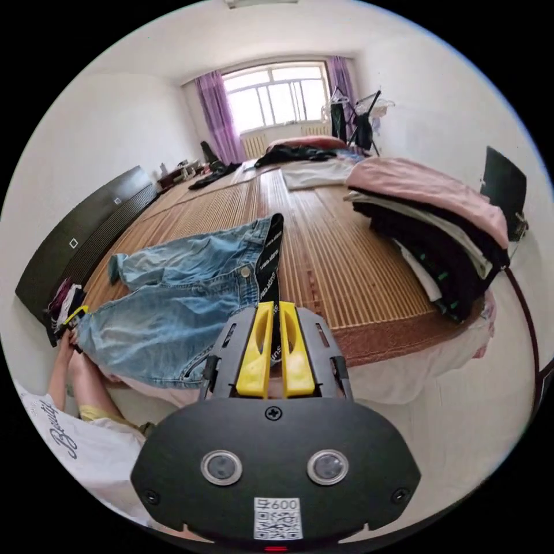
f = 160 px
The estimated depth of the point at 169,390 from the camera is 309mm.
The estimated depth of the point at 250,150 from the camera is 3770mm.
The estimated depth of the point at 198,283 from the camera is 481mm.
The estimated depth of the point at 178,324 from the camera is 427mm.
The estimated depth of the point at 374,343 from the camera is 278mm.
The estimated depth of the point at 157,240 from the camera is 836mm.
